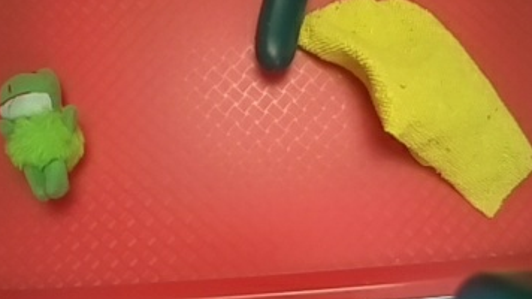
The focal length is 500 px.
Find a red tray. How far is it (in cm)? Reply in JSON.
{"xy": [265, 284], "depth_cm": 27.5}
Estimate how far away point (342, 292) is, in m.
0.269
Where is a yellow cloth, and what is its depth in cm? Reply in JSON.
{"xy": [429, 97], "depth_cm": 26.5}
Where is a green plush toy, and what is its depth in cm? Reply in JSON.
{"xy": [41, 132], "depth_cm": 25.9}
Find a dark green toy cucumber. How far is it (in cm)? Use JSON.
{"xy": [283, 11], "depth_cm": 27.5}
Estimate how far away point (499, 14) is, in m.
0.298
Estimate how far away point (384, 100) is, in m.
0.260
